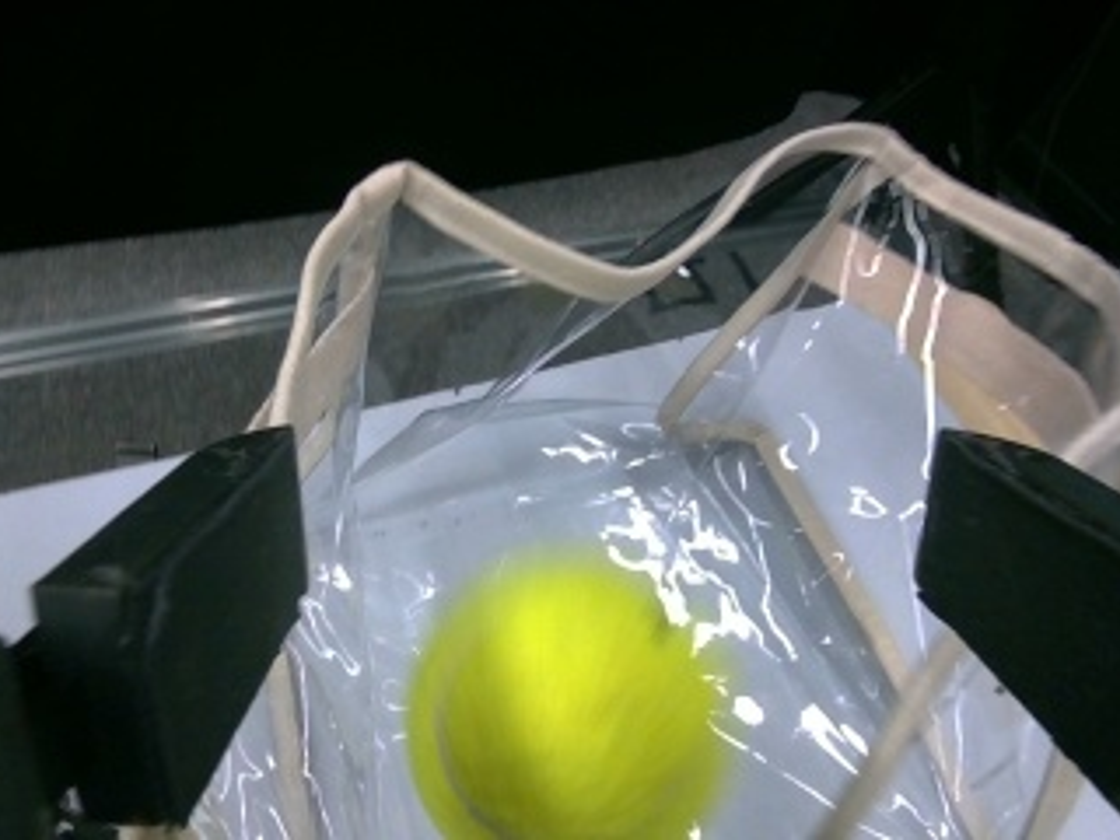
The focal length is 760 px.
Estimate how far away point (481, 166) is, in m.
1.24
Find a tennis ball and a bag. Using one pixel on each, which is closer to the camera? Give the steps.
Tennis ball: pixel (561, 740), depth ≈ 29.8 cm
Bag: pixel (680, 432), depth ≈ 37.2 cm
Depths: 29.8 < 37.2
Closer: tennis ball
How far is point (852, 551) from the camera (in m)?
0.35
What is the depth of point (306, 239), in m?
1.34
